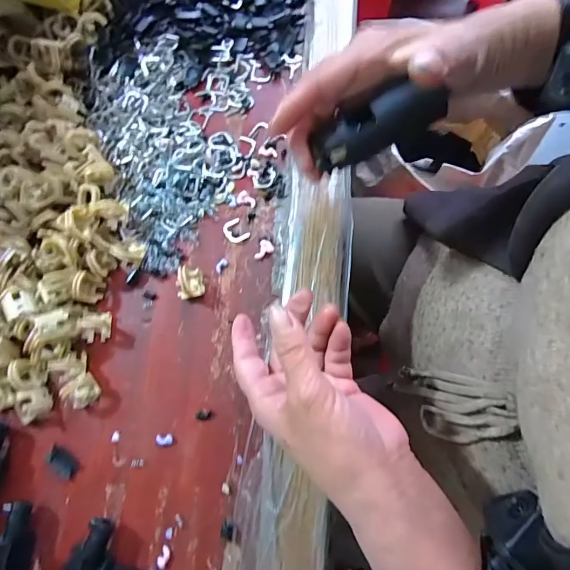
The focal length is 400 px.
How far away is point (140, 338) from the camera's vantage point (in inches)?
12.31

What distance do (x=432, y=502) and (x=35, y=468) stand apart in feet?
0.90

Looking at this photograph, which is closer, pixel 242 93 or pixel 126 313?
pixel 126 313

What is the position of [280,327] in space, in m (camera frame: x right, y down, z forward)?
(-0.002, 0.023, 0.214)

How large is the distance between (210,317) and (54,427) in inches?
5.55

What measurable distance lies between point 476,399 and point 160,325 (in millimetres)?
229

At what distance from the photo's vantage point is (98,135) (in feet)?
1.14

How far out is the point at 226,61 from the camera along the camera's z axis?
0.37 meters

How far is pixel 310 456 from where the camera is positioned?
0.630 ft

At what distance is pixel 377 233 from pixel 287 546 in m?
0.30

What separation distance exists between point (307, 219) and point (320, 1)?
8.47 inches

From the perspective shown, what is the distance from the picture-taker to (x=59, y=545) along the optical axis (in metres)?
0.28

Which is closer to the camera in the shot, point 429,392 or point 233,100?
point 429,392

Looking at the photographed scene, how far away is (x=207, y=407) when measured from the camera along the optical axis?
29.4cm

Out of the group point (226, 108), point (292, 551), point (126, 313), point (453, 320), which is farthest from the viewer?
point (226, 108)

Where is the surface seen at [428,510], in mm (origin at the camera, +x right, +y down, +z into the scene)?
(69, 108, 192)

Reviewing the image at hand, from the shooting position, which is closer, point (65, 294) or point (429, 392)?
point (429, 392)

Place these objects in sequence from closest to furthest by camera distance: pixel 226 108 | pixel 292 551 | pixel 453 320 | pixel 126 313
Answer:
pixel 292 551
pixel 453 320
pixel 126 313
pixel 226 108

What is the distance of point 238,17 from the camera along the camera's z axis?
376 millimetres

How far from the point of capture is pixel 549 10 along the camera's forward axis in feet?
0.77

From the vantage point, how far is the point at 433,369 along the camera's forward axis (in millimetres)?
291

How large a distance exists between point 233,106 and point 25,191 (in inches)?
7.28

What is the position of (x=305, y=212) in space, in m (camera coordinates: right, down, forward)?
(0.016, -0.056, 0.312)
